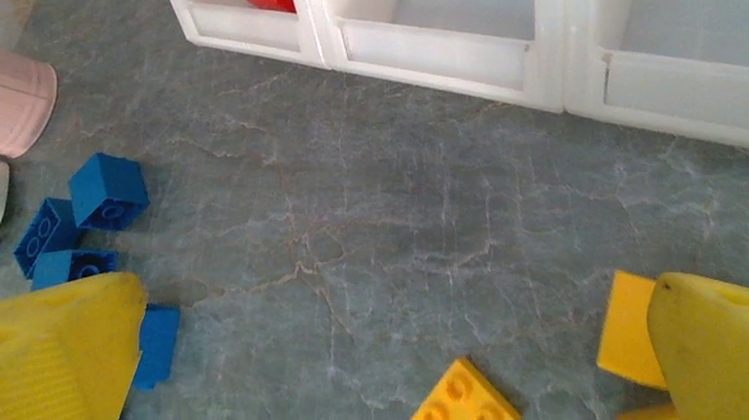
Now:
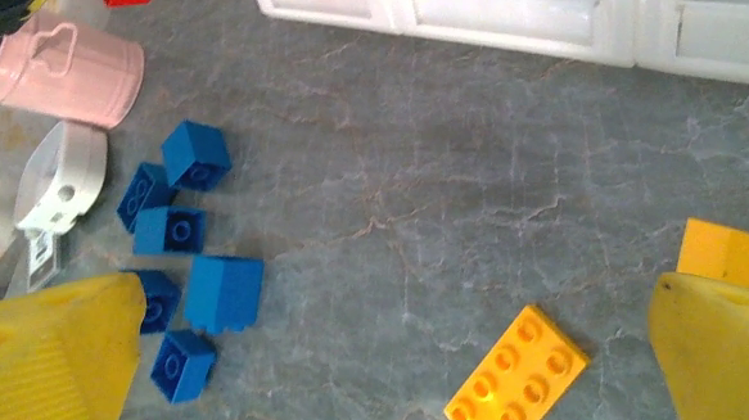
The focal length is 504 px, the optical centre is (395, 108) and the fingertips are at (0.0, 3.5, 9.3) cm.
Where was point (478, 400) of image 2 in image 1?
out of view
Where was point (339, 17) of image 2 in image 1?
[268, 48]
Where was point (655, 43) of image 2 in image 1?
[584, 90]
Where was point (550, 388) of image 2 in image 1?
out of view
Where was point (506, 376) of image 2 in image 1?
out of view
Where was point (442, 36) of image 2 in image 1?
[374, 73]
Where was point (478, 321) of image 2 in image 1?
[407, 375]
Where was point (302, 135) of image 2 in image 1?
[227, 171]
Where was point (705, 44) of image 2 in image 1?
[631, 93]
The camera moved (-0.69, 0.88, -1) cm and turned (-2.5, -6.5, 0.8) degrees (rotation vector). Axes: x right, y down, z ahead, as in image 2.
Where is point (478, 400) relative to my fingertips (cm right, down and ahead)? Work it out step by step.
Match in image 1: out of view, so can't triangulate
Estimated depth ≈ 21.3 cm
Right of the camera = (x - centre x) * depth / focal length = (478 - 395) * 21.3 / 504 = 3.5 cm
Down from the camera = (y - centre y) * depth / focal length = (400 - 108) * 21.3 / 504 = 12.3 cm
From the fingertips = (right, down, depth) - fingertips = (3.5, 12.3, 21.3) - (0.0, 3.5, 9.3) = (3.5, 8.8, 12.0) cm
Between the fingers? no
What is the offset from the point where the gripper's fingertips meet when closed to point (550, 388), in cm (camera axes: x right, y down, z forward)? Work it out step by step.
Match in image 1: out of view, so can't triangulate
Estimated depth ≈ 20.2 cm
Right of the camera = (x - centre x) * depth / focal length = (550 - 395) * 20.2 / 504 = 6.2 cm
Down from the camera = (y - centre y) * depth / focal length = (388 - 108) * 20.2 / 504 = 11.2 cm
From the fingertips = (right, down, depth) - fingertips = (6.2, 11.2, 20.2) - (0.0, 3.5, 9.3) = (6.2, 7.7, 10.9) cm
Between the fingers? no
